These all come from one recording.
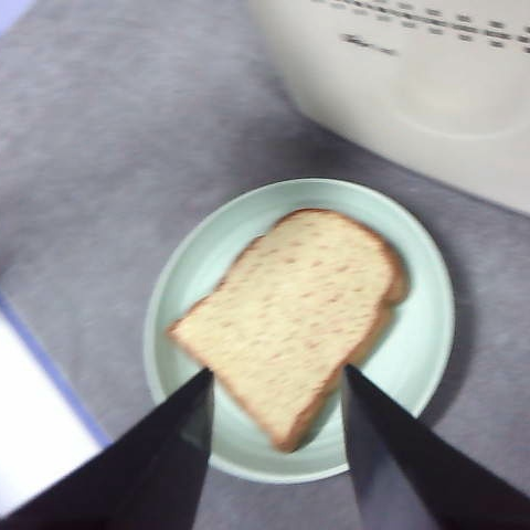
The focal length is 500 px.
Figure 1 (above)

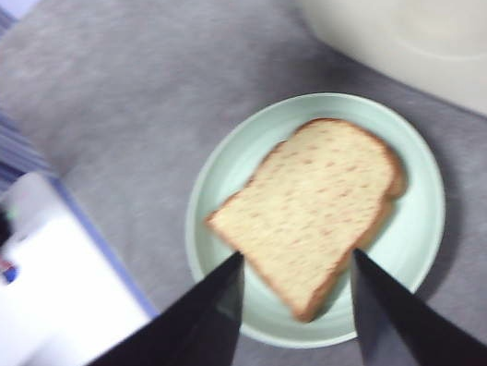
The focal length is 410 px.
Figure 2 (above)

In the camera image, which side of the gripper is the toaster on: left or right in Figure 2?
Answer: right
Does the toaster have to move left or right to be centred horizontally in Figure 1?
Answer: left
